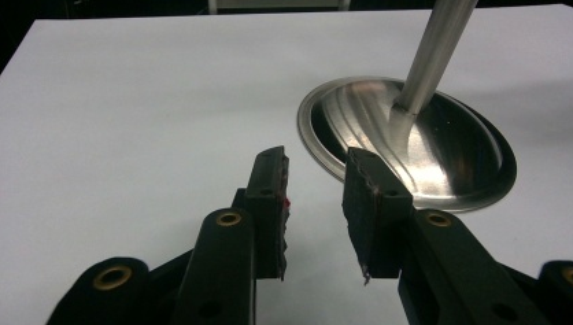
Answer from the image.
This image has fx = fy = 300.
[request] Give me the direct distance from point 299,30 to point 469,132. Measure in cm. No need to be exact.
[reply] around 22cm
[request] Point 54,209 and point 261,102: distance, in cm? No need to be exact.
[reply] around 14cm
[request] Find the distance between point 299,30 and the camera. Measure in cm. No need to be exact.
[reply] around 34cm
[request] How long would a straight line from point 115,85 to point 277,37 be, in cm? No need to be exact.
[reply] around 17cm
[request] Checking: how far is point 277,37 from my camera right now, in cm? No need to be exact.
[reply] around 32cm
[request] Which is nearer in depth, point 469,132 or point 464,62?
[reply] point 469,132
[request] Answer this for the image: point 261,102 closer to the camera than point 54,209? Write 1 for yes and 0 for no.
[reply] 0
